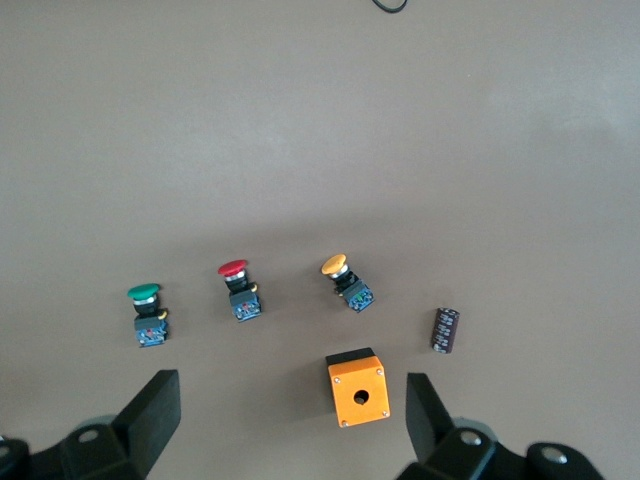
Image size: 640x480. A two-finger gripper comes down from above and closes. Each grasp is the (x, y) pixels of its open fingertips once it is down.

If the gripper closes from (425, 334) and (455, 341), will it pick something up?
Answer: Yes

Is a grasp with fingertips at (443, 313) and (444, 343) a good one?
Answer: No

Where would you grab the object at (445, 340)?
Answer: [[427, 317], [462, 321]]

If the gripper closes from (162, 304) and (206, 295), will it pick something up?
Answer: No

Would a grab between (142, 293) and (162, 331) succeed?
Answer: No

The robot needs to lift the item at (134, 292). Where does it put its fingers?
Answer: [[130, 316], [174, 309]]

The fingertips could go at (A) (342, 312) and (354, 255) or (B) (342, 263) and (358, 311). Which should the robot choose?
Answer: A

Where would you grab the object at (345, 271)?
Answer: [[330, 294], [362, 269]]

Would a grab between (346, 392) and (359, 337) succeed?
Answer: No

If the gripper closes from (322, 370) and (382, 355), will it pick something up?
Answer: Yes

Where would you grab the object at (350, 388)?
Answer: [[325, 392], [386, 378]]

